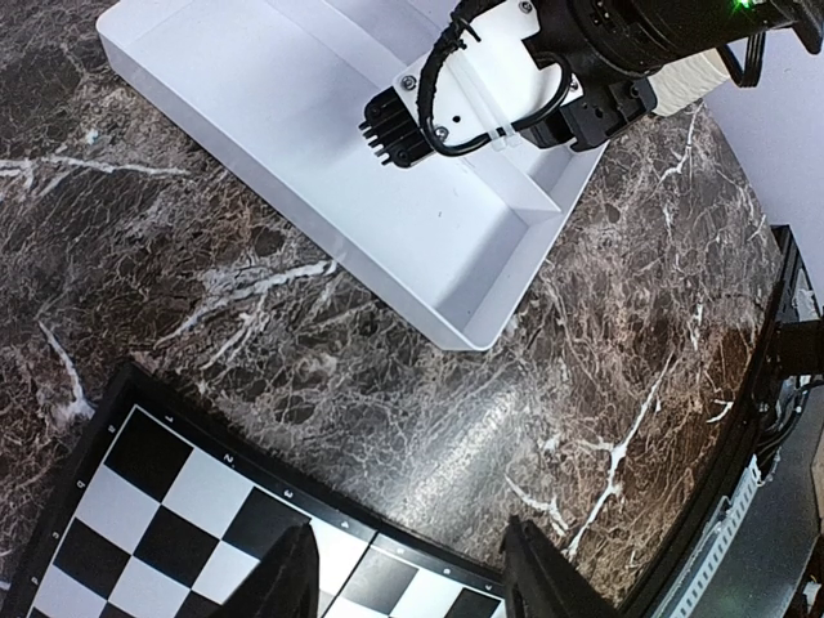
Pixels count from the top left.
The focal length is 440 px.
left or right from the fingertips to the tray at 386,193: left
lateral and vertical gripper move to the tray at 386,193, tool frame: 1.1cm left and 4.9cm up
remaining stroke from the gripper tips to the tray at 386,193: 17.9cm
